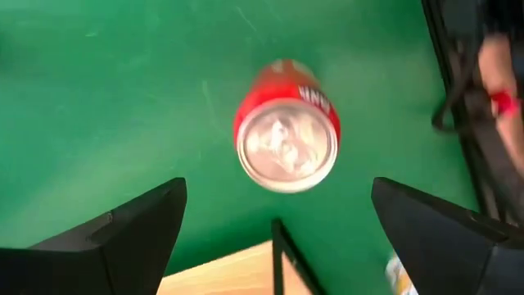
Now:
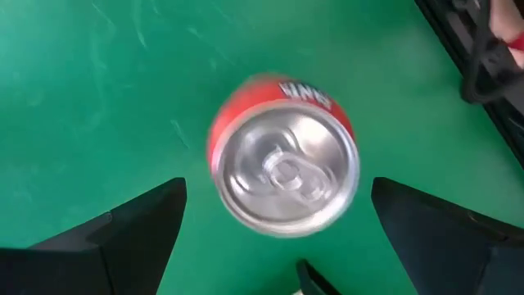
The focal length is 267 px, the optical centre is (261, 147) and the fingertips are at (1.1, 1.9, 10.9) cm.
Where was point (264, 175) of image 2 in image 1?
[271, 146]
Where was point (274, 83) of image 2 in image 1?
[294, 83]
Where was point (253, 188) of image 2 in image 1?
[260, 152]
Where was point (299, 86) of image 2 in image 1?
[311, 91]
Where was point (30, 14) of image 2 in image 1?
out of view
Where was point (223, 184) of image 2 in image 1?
[242, 142]
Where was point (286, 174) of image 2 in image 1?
[284, 148]
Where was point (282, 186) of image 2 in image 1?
[280, 155]
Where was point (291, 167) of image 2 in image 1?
[289, 144]
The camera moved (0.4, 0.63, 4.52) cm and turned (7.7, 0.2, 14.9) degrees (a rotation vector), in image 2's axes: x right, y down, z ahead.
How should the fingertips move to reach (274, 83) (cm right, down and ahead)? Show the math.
Same point in image 1: (294, 83)
Lens distortion: small
Without the rotation = (294, 83) rotated by (-7.7, -0.2, -14.9) degrees = (280, 114)
Shift in y = 114 - 83 = 31 px
Pixels from centre = 114 - 147 = -33 px
Depth = (focal length * move down - pixels from centre * move ahead) / shift = (267 * 0.63 - (-33) * 4.52) / 31 = (168.21 - (-149.16)) / 31 = 317.37 / 31 = 10.2 cm
Right of the camera = (x - centre x) * depth / focal length = (274 - 261) * 10.2 / 267 = 0.5 cm
Down from the camera = (y - centre y) * depth / focal length = (83 - 147) * 10.2 / 267 = -2.4 cm
Offset = (right, down, depth) - fingertips = (0.5, -2.4, 10.2) - (1.1, 1.9, 10.9) = (-0.6, -4.3, -0.7) cm
Between the fingers? no
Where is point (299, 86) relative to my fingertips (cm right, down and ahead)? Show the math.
Same point in image 1: (311, 91)
Lens distortion: small
Without the rotation = (311, 91) rotated by (-7.7, -0.2, -14.9) degrees = (298, 117)
Shift in y = 117 - 86 = 31 px
Pixels from centre = 117 - 147 = -30 px
Depth = (focal length * move down - pixels from centre * move ahead) / shift = (267 * 0.63 - (-30) * 4.52) / 31 = (168.21 - (-135.6)) / 31 = 303.81 / 31 = 9.8 cm
Right of the camera = (x - centre x) * depth / focal length = (299 - 261) * 9.8 / 267 = 1.4 cm
Down from the camera = (y - centre y) * depth / focal length = (86 - 147) * 9.8 / 267 = -2.2 cm
Offset = (right, down, depth) - fingertips = (1.4, -2.2, 9.8) - (1.1, 1.9, 10.9) = (0.3, -4.1, -1.1) cm
Between the fingers? no
